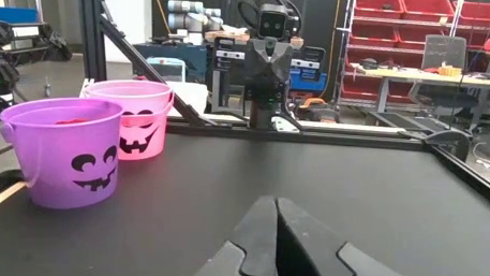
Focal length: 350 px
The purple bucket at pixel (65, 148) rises 4 inches from the work surface.
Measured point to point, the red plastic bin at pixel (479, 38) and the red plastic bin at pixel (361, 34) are 49 inches apart.
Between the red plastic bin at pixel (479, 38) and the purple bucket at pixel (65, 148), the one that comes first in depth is the purple bucket.
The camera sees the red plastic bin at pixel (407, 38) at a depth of 153 inches.
